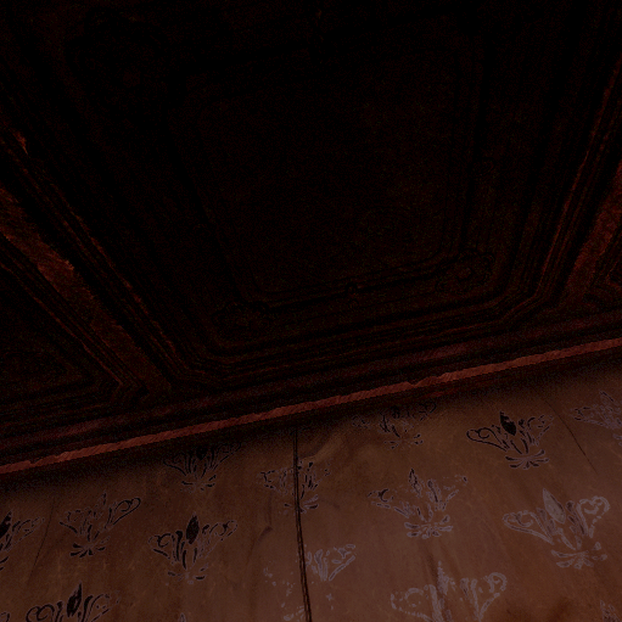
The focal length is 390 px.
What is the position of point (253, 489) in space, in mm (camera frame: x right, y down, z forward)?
(-242, 757, 1651)

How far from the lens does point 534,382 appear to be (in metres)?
1.75

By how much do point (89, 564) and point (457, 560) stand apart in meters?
1.43

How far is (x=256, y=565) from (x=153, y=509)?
1.71 feet

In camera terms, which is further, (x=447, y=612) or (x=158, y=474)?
(x=158, y=474)

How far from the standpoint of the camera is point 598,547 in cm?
132

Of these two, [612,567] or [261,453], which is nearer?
[612,567]

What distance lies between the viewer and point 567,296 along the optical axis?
1699mm

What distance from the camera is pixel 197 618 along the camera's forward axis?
4.55ft

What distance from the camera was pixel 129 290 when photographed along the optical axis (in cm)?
136

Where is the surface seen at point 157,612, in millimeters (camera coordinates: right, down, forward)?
(-558, 1098, 1418)

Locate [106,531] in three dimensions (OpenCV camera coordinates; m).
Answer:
(-0.86, 0.93, 1.64)

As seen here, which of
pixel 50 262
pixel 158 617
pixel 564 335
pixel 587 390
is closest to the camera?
pixel 50 262

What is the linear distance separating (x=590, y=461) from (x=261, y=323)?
4.56 feet

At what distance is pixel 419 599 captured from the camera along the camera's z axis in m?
1.31

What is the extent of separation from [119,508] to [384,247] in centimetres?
157

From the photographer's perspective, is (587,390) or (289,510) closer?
(289,510)

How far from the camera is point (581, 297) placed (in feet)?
5.63

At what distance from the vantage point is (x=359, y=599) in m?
1.34

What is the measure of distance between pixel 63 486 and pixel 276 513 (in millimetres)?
1038

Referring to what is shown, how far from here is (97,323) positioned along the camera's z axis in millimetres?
1452

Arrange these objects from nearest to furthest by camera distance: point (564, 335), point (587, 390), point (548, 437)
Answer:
point (548, 437) → point (587, 390) → point (564, 335)

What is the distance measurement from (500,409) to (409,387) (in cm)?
40
